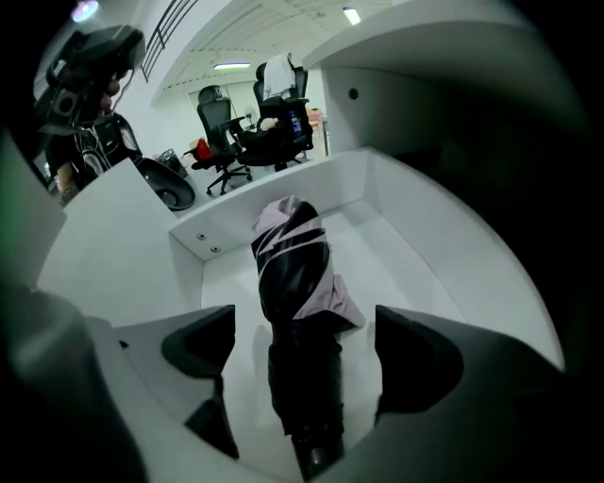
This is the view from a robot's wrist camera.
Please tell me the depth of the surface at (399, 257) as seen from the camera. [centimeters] 14.4 cm
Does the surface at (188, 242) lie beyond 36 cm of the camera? No
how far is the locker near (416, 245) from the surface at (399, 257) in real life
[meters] 0.026 m
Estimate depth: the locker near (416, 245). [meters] 0.140 m
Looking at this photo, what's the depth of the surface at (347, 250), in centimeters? 16.2 cm
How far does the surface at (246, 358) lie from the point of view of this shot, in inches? 4.3 in
